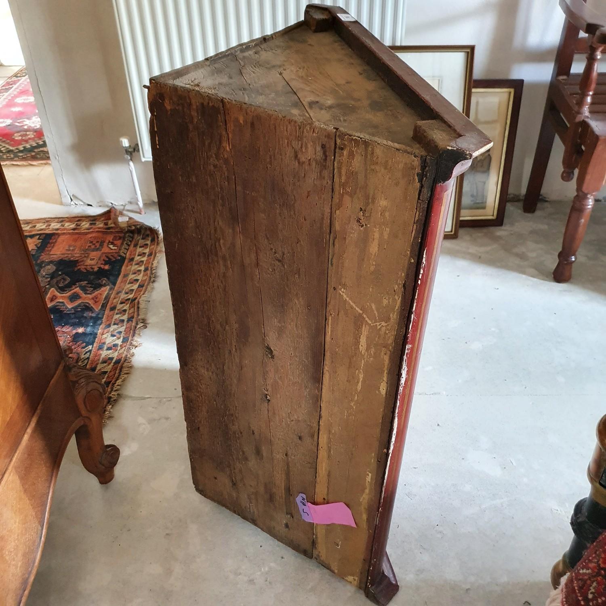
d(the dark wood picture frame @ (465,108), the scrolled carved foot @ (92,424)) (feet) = 4.4
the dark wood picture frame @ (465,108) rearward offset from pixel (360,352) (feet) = 3.2
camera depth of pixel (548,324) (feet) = 7.6
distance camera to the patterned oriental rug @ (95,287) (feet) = 8.0
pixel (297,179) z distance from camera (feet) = 4.8
